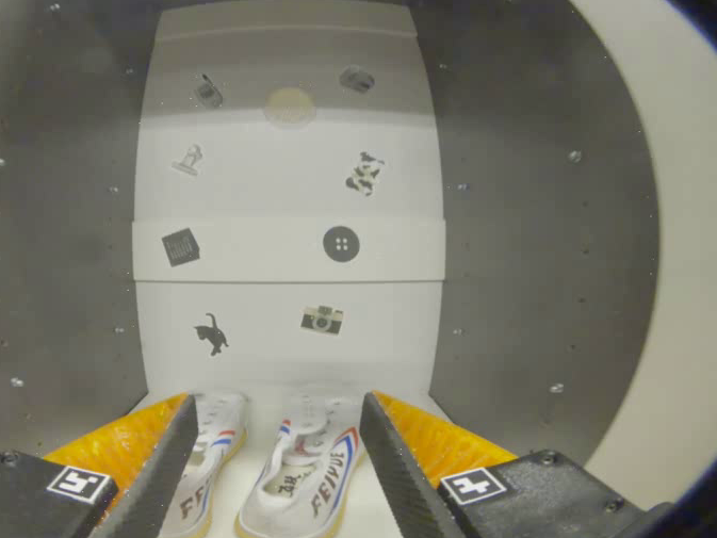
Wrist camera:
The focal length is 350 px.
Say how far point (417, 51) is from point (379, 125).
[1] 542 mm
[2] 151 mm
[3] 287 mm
[2]
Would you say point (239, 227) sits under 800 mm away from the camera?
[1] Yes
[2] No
[1]
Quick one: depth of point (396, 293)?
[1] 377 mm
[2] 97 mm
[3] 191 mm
[1]
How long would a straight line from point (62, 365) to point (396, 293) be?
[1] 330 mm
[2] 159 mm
[1]
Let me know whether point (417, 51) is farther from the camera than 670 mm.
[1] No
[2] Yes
[1]
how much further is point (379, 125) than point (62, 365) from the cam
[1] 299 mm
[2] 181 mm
[2]
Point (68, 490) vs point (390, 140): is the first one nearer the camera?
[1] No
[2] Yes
[2]
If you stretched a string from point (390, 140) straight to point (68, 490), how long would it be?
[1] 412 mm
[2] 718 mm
[1]
